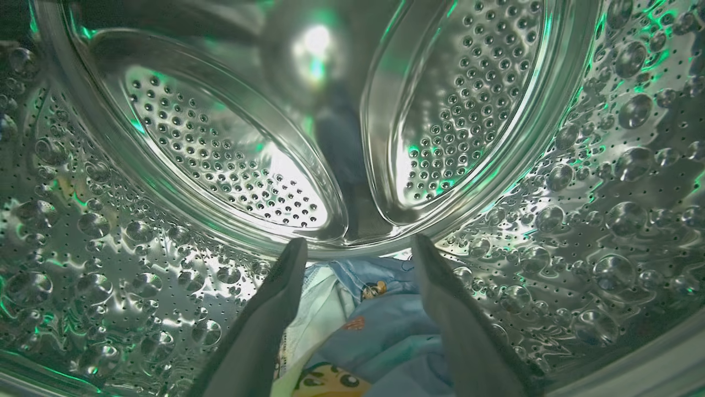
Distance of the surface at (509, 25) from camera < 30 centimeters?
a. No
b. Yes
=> b
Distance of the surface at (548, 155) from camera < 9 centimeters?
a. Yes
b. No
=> b
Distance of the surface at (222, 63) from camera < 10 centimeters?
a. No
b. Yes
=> a
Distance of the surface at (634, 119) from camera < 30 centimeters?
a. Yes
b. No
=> a
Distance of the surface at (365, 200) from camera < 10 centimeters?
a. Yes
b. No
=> b
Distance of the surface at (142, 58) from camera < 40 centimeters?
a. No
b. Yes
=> b
